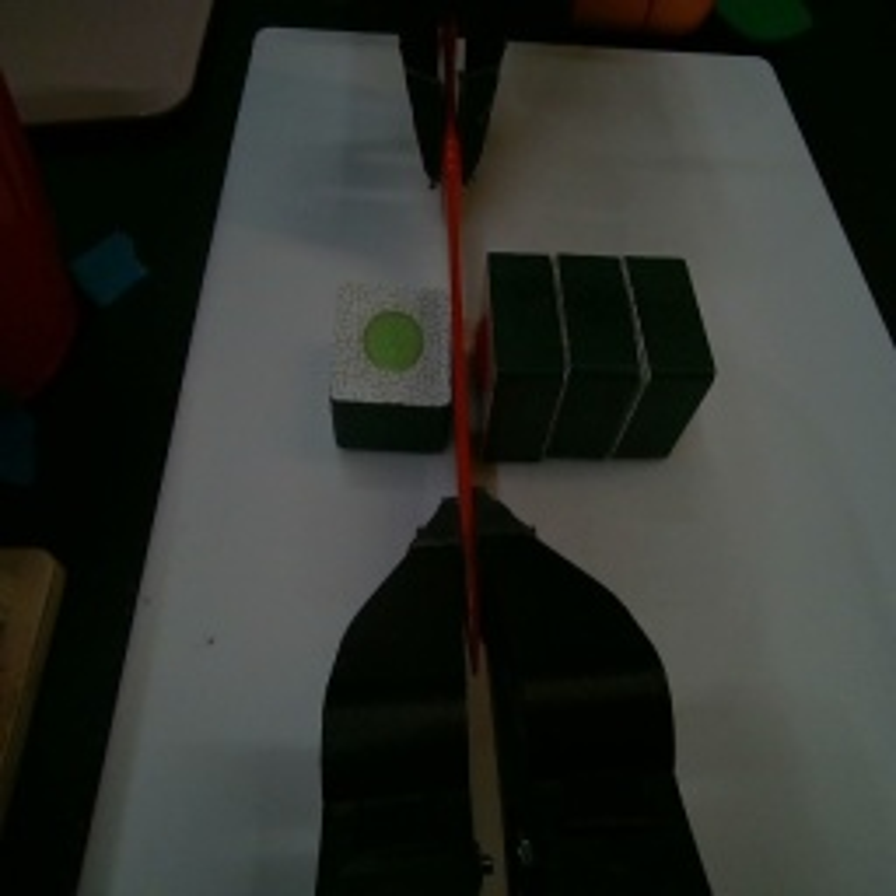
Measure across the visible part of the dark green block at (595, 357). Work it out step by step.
True size ≈ 2.0 cm
Opposite edges: (568, 356), (635, 359)
Apparent size = √((635 − 568)² + (359 − 356)²) = 67 px
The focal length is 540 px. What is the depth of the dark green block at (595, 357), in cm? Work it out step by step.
Depth = focal length × true size / apparent size = 540 × 2.0 / 67 = 16.1 cm
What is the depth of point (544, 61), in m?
0.274
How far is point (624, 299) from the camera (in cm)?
16.9
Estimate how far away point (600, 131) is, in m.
0.258
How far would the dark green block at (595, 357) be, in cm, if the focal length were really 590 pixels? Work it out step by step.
Depth = focal length × true size / apparent size = 590 × 2.0 / 67 = 17.6 cm
